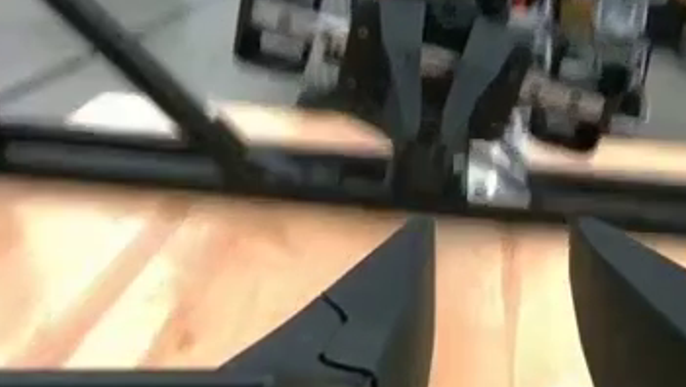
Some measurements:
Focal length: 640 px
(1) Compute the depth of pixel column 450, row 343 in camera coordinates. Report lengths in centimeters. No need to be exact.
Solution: 36 cm
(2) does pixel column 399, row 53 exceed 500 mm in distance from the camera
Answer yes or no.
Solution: No
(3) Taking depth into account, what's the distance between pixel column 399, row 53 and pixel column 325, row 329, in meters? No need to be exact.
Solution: 0.20 m
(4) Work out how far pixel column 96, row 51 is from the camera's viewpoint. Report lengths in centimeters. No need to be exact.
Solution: 47 cm
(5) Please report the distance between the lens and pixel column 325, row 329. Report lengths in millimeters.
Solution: 68 mm
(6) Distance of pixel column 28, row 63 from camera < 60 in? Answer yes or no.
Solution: No
